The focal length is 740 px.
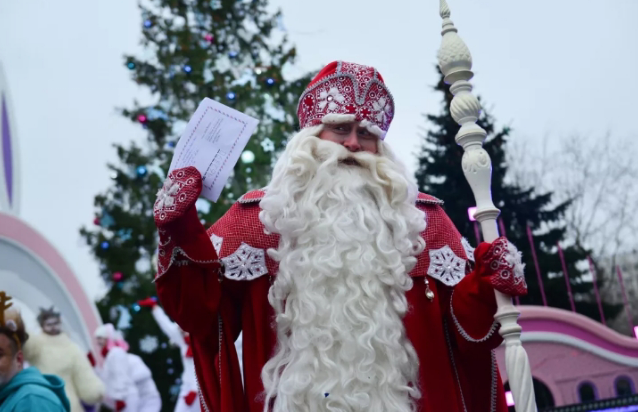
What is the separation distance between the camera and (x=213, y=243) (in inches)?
117

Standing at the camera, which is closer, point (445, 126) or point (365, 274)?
point (365, 274)

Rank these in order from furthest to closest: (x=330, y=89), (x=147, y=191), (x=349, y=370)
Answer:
(x=147, y=191), (x=330, y=89), (x=349, y=370)

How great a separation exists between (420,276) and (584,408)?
4.85 meters

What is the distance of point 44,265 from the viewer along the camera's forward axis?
7.74 m

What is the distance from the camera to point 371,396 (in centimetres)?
265

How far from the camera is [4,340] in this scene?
159 inches

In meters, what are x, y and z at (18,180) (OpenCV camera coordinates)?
(-3.23, -0.28, 7.95)

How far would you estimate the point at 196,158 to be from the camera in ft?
9.09

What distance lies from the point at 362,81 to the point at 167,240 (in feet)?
3.61

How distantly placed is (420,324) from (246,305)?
688 millimetres

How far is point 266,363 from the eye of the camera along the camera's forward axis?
2.80m

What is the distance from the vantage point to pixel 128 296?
11.3 metres

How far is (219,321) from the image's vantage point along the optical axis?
115 inches

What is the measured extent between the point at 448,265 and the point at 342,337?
1.98 ft

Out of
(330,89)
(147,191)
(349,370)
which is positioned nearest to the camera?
(349,370)

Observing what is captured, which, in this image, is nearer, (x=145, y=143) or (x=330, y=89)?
(x=330, y=89)

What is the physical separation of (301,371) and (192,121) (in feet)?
3.38

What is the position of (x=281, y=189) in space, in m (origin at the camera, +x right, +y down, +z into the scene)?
(-0.15, -0.07, 2.93)

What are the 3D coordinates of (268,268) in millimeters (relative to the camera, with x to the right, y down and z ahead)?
(-199, 250, 2934)

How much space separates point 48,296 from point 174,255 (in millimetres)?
5692

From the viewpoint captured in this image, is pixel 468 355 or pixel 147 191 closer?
pixel 468 355

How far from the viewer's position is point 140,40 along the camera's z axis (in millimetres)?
11789
